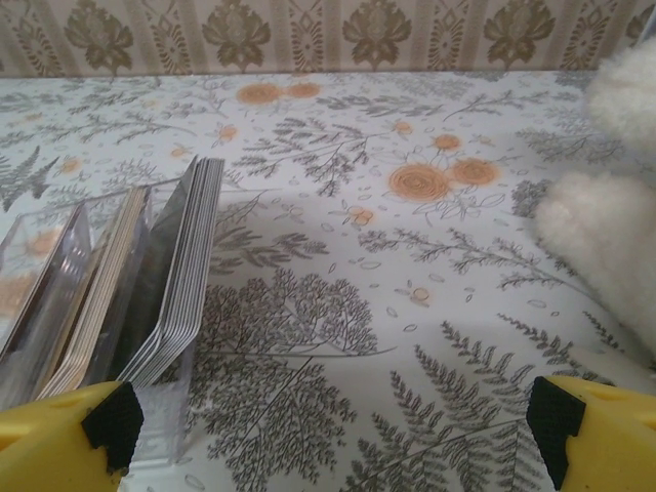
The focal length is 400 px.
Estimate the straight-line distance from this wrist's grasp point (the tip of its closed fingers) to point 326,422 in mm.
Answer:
82

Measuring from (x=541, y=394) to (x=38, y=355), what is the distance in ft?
0.497

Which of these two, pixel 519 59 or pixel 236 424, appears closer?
pixel 236 424

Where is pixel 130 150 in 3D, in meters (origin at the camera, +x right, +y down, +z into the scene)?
(-0.153, -0.073, 0.304)

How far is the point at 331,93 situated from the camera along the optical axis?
360 millimetres

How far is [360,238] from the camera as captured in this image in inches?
9.34

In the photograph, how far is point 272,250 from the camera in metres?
0.231

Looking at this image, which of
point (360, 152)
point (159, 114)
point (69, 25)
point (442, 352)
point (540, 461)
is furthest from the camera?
point (69, 25)

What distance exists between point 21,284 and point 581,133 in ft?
1.292

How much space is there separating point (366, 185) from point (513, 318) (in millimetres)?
125

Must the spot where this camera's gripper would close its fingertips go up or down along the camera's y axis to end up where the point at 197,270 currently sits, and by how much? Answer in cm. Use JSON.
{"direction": "up", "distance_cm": 2.8}

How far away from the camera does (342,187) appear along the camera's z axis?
269 millimetres

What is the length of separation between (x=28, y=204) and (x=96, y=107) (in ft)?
0.429

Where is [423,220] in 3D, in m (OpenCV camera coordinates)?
(0.057, -0.015, 0.246)

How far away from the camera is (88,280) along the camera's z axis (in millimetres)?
148

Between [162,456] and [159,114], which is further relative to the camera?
[159,114]

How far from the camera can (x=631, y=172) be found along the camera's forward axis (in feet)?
0.904

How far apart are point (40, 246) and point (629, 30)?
535 millimetres

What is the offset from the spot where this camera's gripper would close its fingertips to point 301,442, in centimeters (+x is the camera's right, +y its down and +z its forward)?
(-1.3, 4.4, 6.7)

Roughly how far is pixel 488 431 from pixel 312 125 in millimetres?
250

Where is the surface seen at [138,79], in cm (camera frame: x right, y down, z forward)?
(-18.7, -16.2, 38.7)

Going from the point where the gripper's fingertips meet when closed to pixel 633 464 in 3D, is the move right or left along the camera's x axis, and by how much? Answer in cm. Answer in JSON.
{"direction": "right", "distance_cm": 4.8}

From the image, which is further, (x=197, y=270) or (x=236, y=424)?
(x=236, y=424)

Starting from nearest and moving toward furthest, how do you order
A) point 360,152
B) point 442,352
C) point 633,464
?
point 633,464 → point 442,352 → point 360,152

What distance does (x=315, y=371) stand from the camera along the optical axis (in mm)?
181

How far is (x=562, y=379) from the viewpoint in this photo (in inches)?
3.33

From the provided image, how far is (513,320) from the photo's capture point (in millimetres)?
197
